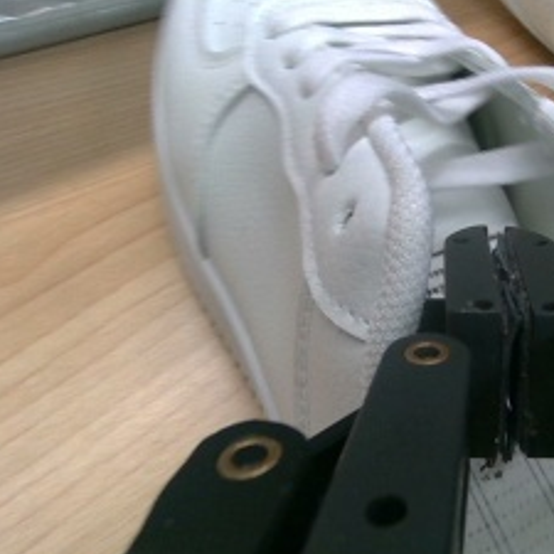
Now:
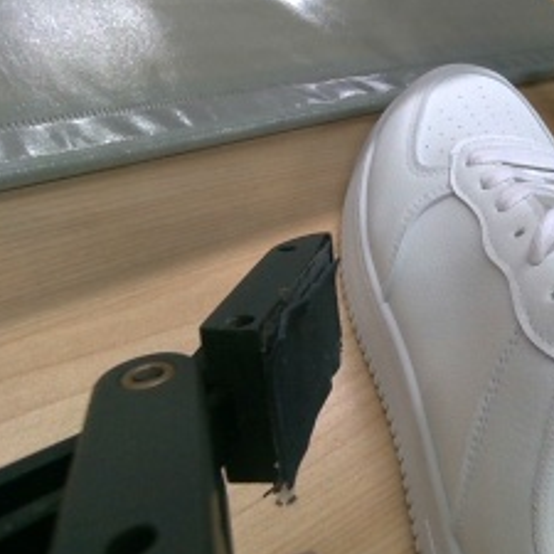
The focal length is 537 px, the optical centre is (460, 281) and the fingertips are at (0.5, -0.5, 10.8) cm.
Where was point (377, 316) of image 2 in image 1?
[203, 279]
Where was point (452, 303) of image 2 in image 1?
[270, 251]
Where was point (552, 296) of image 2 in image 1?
[342, 224]
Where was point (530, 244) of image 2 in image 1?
[317, 143]
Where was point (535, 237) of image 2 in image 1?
[320, 130]
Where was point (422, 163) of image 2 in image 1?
[212, 50]
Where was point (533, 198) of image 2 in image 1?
[354, 67]
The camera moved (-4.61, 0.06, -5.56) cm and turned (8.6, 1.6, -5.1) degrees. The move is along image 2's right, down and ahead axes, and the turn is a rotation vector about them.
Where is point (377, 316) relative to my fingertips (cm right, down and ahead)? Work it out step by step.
Match in image 1: (203, 279)
Lens distortion: small
With the camera's turn undone = (203, 279) rotated by (-8.6, -1.6, 5.1) degrees = (180, 336)
Parallax in x = 180 − 377 = -197 px
Pixels from centre = 180 − 460 = -280 px
Depth = (focal length × move right − pixels from centre × move ahead) / parallax = (537 × (-4.61) − (-280) × (-5.56)) / (-197) = (-2475.57 − 1556.8) / (-197) = -4032.37 / (-197) = 20.5 cm
Right of the camera = (x − centre x) × depth / focal length = (377 − 460) × 20.5 / 537 = -3.2 cm
Down from the camera = (y − centre y) × depth / focal length = (316 − 281) × 20.5 / 537 = 1.3 cm
From the fingertips = (right, down, depth) − fingertips = (-3.2, 1.3, 20.5) − (0.5, -0.5, 10.8) = (-3.7, 1.8, 9.7) cm
Would the fingertips close on that exact spot? no
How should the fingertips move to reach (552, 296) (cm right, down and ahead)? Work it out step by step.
Match in image 1: (342, 224)
Lens distortion: small
With the camera's turn undone = (342, 224) rotated by (-8.6, -1.6, 5.1) degrees = (329, 294)
Parallax in x = 329 − 552 = -223 px
Pixels from centre = 329 − 460 = -131 px
Depth = (focal length × move right − pixels from centre × move ahead) / parallax = (537 × (-4.61) − (-131) × (-5.56)) / (-223) = (-2475.57 − 728.36) / (-223) = -3203.93 / (-223) = 14.4 cm
Right of the camera = (x − centre x) × depth / focal length = (552 − 460) × 14.4 / 537 = 2.5 cm
Down from the camera = (y − centre y) × depth / focal length = (296 − 281) × 14.4 / 537 = 0.4 cm
From the fingertips = (right, down, depth) − fingertips = (2.5, 0.4, 14.4) − (0.5, -0.5, 10.8) = (2.0, 0.9, 3.6) cm
Would the fingertips close on that exact spot? no
